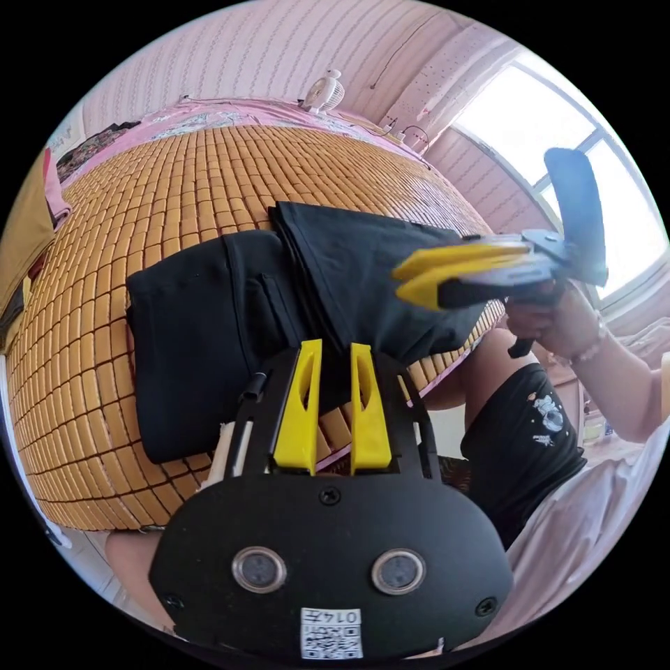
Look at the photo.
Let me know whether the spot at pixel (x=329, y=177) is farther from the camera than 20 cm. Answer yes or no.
yes

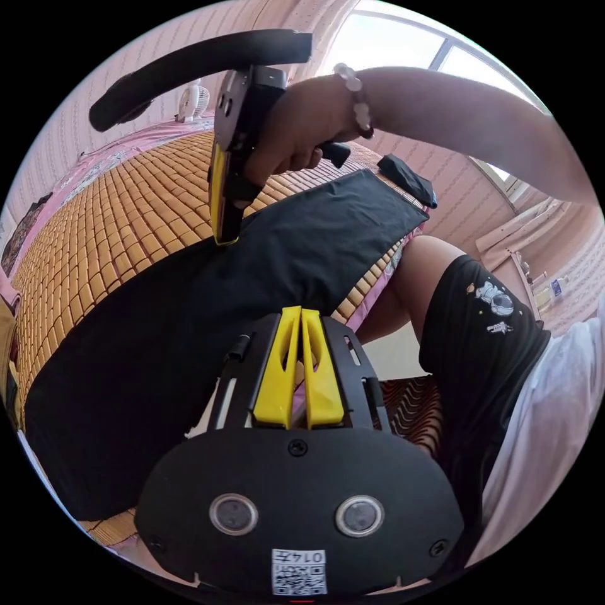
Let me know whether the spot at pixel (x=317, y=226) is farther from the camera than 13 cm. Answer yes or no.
yes

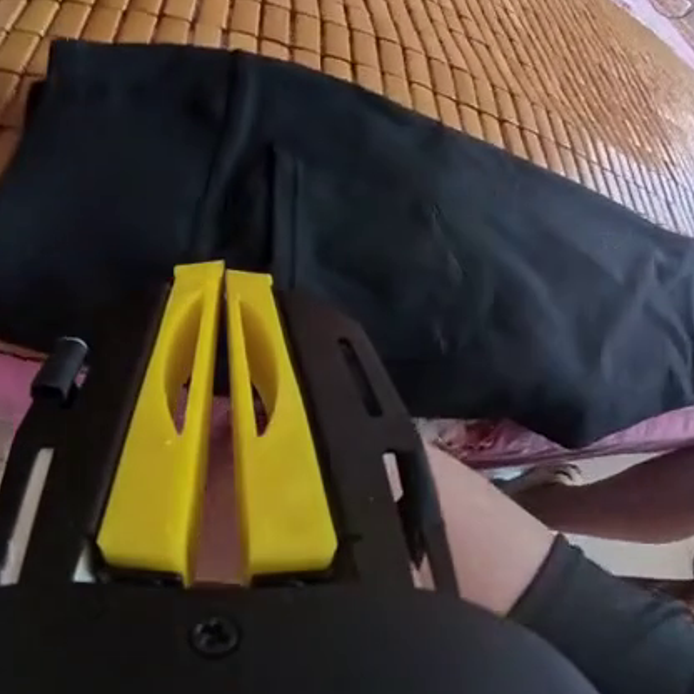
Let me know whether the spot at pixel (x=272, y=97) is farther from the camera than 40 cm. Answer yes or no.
no

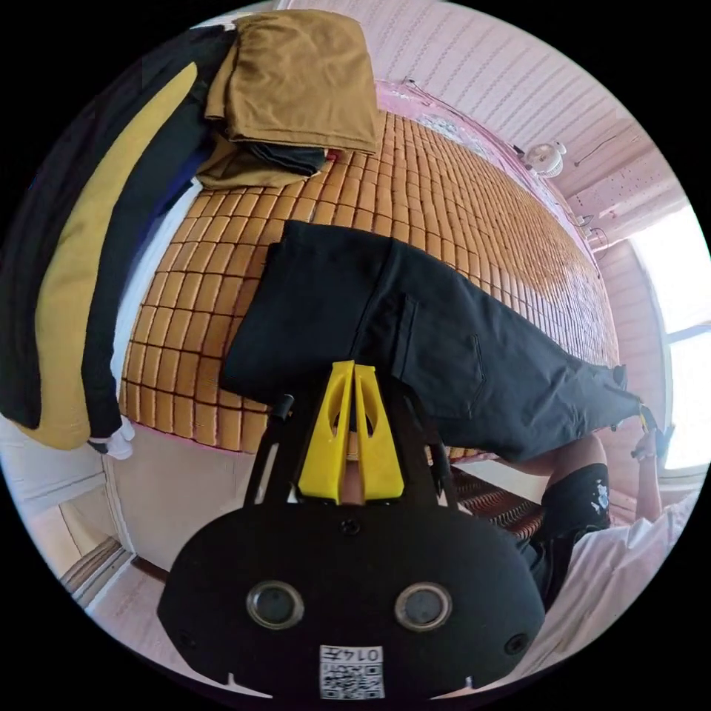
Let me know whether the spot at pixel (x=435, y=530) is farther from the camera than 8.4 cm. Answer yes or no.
no

